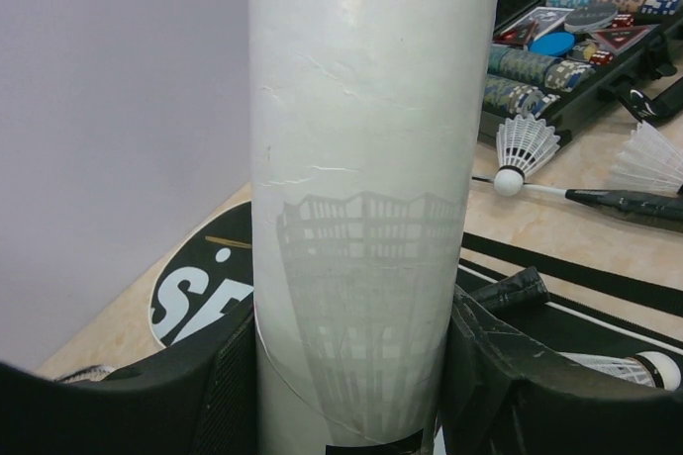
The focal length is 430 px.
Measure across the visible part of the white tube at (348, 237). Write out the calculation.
True span ≈ 4.7 cm
Edge pixels: (252, 237), (461, 237)
Apparent span = 461 − 252 = 209 px
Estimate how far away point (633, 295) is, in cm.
32.4
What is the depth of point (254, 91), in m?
0.089
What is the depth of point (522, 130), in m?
0.423
